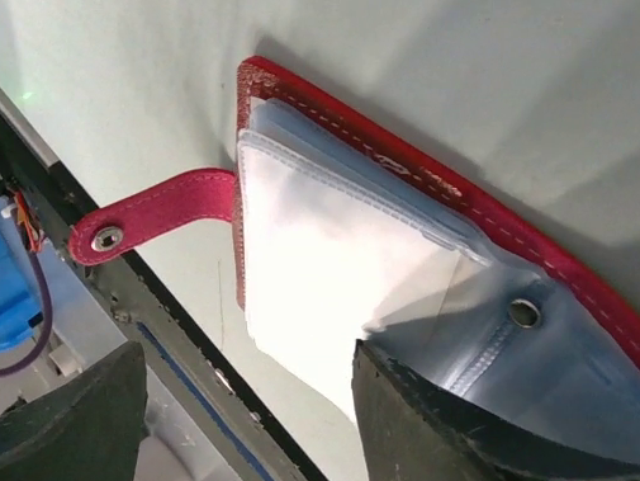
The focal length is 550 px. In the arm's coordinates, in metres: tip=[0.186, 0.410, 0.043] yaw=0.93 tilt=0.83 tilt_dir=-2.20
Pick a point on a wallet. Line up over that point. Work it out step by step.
Wallet: pixel (390, 259)
Where the gripper would land: (295, 311)
Gap right in the image: about 0.024 m
Gap up in the image: about 0.042 m
Image right, in the arm's axes = (cos(yaw), sin(yaw)) = (cos(0.93), sin(0.93)) = (0.598, 0.802)
Image up, in the arm's axes = (-sin(yaw), cos(yaw)) = (-0.802, 0.598)
Move = gap right * image right + gap up * image up = 0.024 * (0.598, 0.802) + 0.042 * (-0.802, 0.598) = (-0.019, 0.044) m
Goal = tip + move = (0.186, 0.410) + (-0.019, 0.044) = (0.167, 0.454) m
Distance to move = sqrt((-0.019)^2 + 0.044^2) = 0.048 m
Lined up before the move (within 0.02 m)? 0.048 >= 0.02, so no
